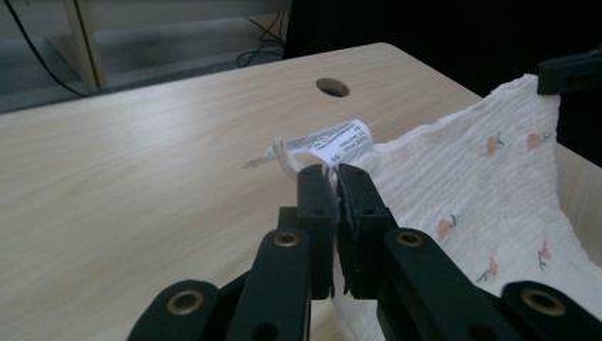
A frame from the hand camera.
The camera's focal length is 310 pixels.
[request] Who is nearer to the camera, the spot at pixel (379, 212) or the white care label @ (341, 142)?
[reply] The spot at pixel (379, 212) sits closer.
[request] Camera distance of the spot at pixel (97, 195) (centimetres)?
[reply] The depth is 23.6cm.
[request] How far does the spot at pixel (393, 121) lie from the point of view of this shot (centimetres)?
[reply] 40.7cm.
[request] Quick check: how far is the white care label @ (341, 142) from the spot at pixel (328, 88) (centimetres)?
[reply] About 30.2cm.
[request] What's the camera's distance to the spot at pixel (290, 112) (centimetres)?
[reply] Roughly 36.8cm from the viewpoint.
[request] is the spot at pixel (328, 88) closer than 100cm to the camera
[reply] yes
